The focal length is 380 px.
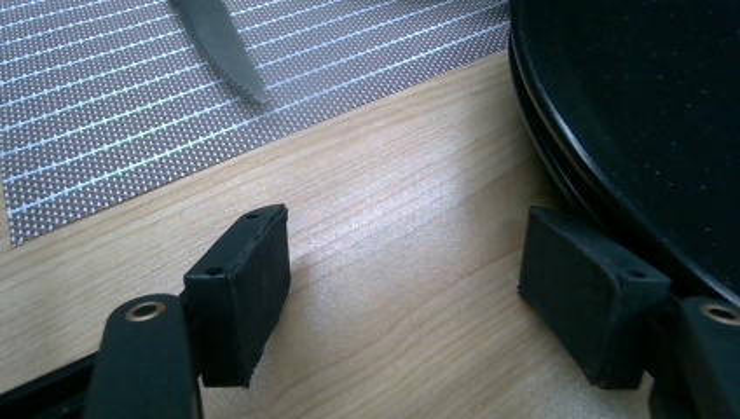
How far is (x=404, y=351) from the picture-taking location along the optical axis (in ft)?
0.316

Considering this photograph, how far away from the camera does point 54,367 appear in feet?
0.304

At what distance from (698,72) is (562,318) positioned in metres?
0.104

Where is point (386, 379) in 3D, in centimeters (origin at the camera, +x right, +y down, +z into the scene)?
(0.4, 4.2, 9.3)

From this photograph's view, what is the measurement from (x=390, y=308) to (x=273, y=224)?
3.9 centimetres

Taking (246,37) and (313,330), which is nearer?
(313,330)

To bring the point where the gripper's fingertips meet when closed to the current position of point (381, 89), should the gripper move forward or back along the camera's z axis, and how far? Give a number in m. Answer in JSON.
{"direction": "forward", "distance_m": 0.030}

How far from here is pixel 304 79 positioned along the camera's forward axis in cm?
14.5

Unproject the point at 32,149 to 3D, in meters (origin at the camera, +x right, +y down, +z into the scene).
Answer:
(-0.113, -0.020, 0.126)

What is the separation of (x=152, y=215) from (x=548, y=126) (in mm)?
112

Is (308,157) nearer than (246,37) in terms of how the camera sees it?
Yes

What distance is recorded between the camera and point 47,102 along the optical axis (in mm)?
137

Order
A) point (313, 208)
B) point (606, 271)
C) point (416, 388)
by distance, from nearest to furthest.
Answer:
point (606, 271), point (416, 388), point (313, 208)

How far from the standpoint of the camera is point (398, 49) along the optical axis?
0.505ft

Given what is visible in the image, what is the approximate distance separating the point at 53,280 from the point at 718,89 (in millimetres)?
204

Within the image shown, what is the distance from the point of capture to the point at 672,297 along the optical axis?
0.199 feet

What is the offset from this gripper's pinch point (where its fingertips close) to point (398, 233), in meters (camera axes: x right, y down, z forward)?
(-0.002, 0.000, 0.000)

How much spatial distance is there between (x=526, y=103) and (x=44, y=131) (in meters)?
0.157

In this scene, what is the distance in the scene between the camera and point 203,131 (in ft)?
0.428

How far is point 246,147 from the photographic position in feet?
0.419

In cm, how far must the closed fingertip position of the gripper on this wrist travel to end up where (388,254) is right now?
0.9

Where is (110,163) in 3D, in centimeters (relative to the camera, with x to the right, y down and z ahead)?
(-8.5, -1.5, 12.3)

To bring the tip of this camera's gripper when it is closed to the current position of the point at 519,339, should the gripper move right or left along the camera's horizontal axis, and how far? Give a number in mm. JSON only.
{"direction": "right", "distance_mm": 28}

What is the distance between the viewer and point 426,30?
16.1 centimetres

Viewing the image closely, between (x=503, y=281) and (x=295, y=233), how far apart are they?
0.061m

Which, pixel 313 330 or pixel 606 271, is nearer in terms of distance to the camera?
pixel 606 271

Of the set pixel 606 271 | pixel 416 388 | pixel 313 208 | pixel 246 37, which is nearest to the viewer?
pixel 606 271
